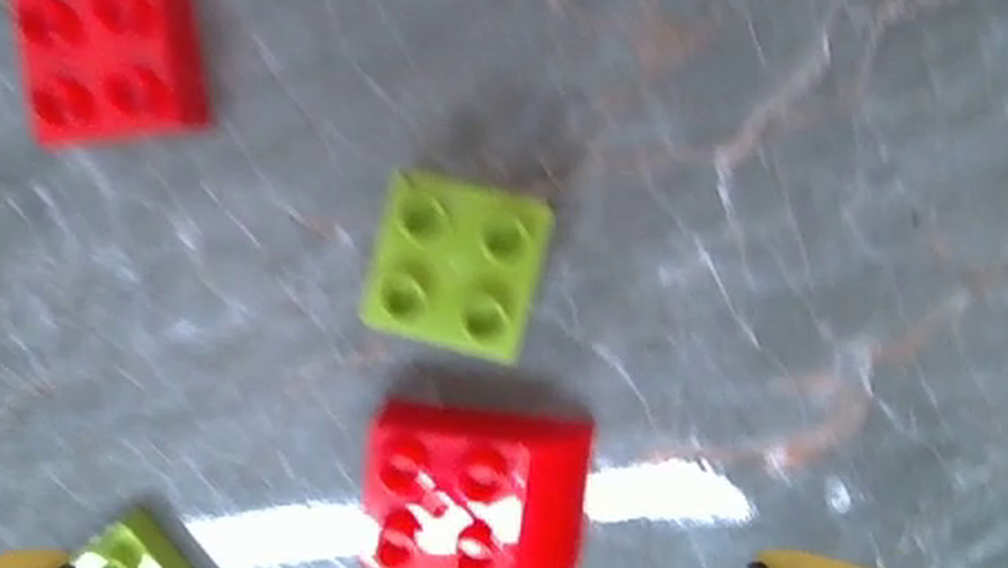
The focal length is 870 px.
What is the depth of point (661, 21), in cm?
17.7
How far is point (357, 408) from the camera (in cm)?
19.6
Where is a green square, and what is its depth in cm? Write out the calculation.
Location: (457, 263)
Edge pixels: (377, 245), (537, 285)
Size in the image = √((537 - 377)² + (285 - 245)²) = 165 px
True size ≈ 3.2 cm
Depth = focal length · true size / size in the image = 870 · 3.2 / 165 = 16.9 cm
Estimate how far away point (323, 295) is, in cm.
19.4
